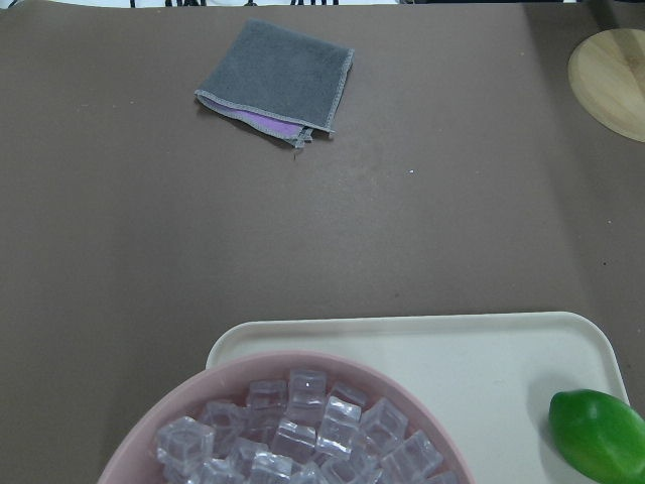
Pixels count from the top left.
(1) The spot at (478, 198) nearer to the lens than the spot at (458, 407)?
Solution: no
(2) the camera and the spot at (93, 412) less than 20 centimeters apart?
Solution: no
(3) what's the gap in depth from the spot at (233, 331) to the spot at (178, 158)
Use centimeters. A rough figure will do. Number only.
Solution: 8
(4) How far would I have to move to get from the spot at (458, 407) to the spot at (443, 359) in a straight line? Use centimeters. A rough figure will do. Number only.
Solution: 4
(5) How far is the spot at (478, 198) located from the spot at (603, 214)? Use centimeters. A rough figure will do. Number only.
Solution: 11
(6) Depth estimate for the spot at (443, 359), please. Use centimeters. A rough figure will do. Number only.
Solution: 36
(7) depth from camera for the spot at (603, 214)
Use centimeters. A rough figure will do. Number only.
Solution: 42
